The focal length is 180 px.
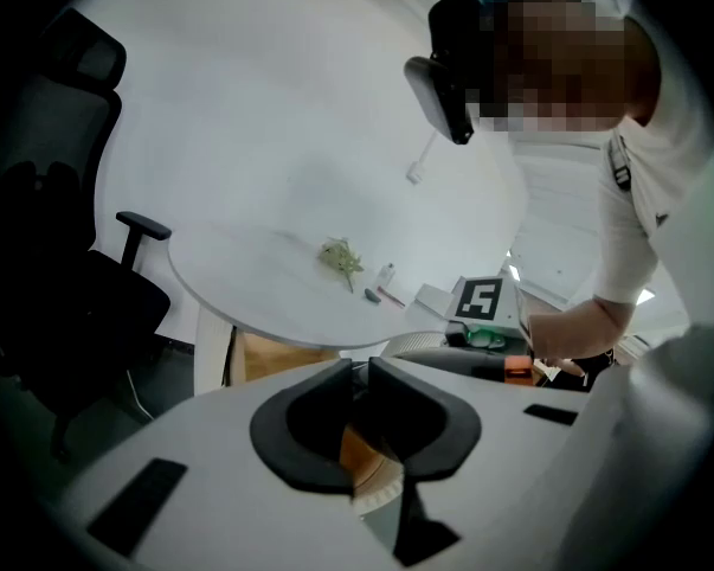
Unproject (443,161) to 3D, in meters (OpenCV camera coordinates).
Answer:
(0.501, -0.718, 0.842)

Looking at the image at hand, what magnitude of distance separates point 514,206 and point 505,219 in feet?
0.865

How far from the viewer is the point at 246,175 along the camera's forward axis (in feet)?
1.673

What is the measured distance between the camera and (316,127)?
0.532 meters

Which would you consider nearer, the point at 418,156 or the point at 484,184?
the point at 418,156

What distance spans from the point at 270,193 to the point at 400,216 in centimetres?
62.7

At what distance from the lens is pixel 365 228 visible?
81.7 centimetres

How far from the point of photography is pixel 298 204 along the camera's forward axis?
0.637 m

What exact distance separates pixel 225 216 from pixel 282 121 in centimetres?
40.0

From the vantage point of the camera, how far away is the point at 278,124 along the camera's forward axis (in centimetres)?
47.4

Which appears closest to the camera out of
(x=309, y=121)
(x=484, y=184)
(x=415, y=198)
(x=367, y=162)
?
(x=309, y=121)

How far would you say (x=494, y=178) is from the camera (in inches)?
43.85

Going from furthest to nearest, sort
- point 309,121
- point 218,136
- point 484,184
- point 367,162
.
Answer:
point 484,184, point 367,162, point 309,121, point 218,136

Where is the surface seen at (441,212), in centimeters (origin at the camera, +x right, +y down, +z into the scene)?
(52.7, -45.6, 100.5)

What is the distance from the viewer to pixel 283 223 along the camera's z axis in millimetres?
639

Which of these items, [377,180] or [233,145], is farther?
[377,180]

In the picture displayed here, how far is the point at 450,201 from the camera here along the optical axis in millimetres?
1004

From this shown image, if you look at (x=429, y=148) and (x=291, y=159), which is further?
(x=429, y=148)

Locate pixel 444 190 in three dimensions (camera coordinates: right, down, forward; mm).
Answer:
(534, -580, 938)

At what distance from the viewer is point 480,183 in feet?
3.478

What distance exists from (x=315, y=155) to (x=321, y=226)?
286mm

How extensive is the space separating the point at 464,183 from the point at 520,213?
4.596 feet

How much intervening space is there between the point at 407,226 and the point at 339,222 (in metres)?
0.408
